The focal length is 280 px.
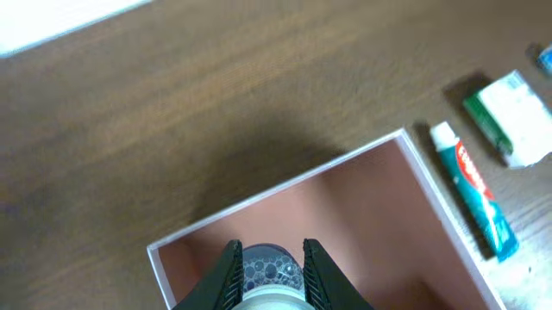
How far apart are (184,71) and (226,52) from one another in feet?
0.17

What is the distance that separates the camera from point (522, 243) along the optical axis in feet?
0.92

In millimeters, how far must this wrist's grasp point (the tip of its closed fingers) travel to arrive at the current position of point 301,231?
183

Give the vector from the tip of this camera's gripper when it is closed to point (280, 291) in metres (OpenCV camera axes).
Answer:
(0.002, 0.003, -0.019)

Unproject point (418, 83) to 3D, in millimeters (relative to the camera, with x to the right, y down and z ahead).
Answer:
(159, -80, 311)

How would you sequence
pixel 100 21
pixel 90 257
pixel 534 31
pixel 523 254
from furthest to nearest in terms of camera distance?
pixel 534 31 → pixel 100 21 → pixel 523 254 → pixel 90 257

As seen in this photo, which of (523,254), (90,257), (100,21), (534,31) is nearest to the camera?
(90,257)

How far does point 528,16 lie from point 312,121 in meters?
0.30

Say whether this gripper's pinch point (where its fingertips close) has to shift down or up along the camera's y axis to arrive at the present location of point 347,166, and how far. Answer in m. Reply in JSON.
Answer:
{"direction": "up", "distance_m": 0.023}

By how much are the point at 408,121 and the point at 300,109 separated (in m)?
0.12

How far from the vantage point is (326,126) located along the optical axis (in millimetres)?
295

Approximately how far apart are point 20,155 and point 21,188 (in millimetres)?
33

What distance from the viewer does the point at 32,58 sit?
29.4 cm

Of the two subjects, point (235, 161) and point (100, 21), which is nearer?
point (235, 161)

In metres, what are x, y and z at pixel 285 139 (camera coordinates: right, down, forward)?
(0.010, -0.017, 0.290)

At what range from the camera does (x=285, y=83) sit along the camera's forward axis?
0.30m

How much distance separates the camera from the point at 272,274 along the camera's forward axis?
0.265ft

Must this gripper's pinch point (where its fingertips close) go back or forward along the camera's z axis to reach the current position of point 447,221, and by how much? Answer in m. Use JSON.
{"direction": "forward", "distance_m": 0.099}

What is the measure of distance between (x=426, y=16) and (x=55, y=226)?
1.495 ft

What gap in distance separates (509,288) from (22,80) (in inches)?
21.07

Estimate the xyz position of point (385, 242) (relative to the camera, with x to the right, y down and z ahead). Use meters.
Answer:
(0.107, 0.085, 0.273)

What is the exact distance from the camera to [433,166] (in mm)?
293

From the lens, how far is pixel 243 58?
12.04 inches

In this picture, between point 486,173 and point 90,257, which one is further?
point 486,173

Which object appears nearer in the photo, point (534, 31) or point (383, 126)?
point (383, 126)

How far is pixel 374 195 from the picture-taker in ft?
0.93

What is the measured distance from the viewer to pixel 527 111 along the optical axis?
0.28m
